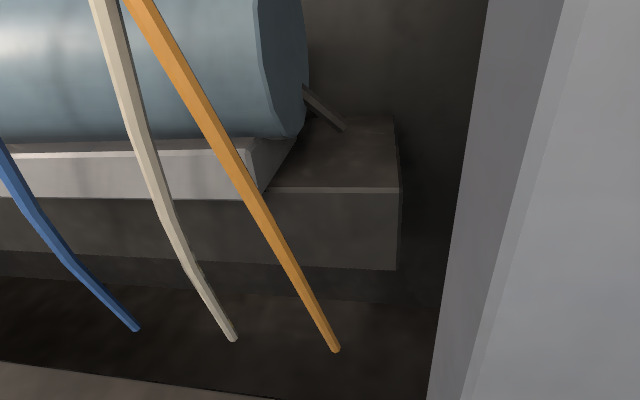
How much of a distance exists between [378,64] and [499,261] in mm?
301

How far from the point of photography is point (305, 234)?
10.10 inches

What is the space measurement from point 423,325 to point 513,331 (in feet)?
1.629

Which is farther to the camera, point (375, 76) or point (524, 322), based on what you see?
point (375, 76)

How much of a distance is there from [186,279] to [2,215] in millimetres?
324

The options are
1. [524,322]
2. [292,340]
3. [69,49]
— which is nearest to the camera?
[524,322]

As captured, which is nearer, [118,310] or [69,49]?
[69,49]

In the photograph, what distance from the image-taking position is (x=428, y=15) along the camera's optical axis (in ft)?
1.033

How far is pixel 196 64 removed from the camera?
17.8cm

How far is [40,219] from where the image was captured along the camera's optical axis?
20.8 cm

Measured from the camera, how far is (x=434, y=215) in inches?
17.06

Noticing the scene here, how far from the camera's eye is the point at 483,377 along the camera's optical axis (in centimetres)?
12.4

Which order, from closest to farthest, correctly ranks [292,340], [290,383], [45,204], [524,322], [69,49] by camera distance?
[524,322] < [69,49] < [45,204] < [290,383] < [292,340]

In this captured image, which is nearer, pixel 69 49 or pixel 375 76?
pixel 69 49

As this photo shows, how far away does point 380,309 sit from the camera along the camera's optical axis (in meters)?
0.595

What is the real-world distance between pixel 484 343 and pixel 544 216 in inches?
2.24

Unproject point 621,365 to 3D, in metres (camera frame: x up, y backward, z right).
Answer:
(-0.057, -0.108, 0.103)

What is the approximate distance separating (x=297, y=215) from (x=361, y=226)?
0.051 m

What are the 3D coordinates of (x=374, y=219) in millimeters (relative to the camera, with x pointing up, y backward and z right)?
(-15, -238, 41)

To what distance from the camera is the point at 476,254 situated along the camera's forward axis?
0.118 m

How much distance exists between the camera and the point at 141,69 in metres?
0.184

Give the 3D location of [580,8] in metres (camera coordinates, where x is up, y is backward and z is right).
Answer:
(0.037, -0.061, 0.050)

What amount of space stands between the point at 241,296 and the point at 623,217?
25.69 inches
